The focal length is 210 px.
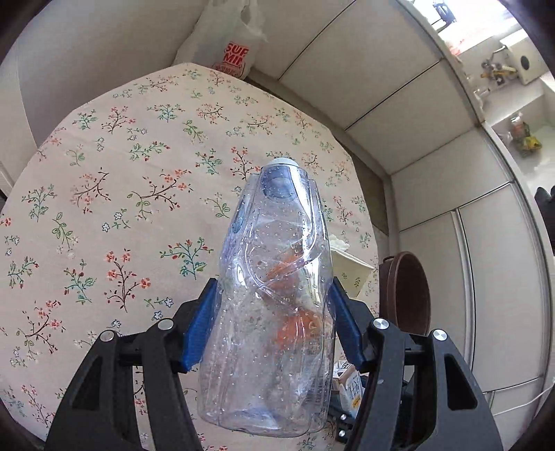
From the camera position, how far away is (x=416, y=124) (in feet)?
2.491

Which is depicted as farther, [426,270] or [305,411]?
[426,270]

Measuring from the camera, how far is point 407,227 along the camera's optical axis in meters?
0.868

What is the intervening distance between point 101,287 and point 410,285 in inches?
26.35

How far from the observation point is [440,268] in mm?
638

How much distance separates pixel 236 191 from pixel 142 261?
14.8 cm

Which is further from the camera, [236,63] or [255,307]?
[236,63]

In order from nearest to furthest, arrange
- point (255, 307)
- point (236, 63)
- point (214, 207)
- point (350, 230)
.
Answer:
point (255, 307) < point (214, 207) < point (350, 230) < point (236, 63)

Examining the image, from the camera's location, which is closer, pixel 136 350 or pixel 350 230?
pixel 136 350

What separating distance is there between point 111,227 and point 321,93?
0.942 meters

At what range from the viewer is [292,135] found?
0.383m

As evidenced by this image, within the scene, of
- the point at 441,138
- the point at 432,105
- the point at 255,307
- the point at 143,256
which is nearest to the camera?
the point at 255,307

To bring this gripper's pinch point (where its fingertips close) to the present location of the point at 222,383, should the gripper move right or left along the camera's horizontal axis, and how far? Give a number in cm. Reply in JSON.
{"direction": "left", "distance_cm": 2.2}

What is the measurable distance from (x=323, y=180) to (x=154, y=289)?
32.9 centimetres

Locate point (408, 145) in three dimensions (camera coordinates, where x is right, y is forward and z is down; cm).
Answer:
(69.4, 88.1, -43.3)

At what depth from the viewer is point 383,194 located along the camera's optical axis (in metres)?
1.118

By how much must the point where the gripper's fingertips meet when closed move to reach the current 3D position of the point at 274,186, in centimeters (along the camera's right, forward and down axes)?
(0.1, 1.2, -6.4)

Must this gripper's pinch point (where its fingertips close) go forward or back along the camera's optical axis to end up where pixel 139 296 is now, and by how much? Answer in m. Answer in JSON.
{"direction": "forward", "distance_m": 0.041}

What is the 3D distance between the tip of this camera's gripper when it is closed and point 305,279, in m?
0.035

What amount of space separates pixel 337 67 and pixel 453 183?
717 millimetres

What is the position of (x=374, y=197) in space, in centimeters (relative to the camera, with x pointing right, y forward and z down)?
(53.3, 103.6, -17.3)

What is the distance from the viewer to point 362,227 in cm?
40.8

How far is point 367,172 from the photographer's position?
1.084 meters

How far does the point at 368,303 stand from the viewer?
34.7cm

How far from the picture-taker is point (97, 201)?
17.0 cm

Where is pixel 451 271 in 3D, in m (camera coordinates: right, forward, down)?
(0.674, 0.591, 0.156)

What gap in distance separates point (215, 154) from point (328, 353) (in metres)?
0.270
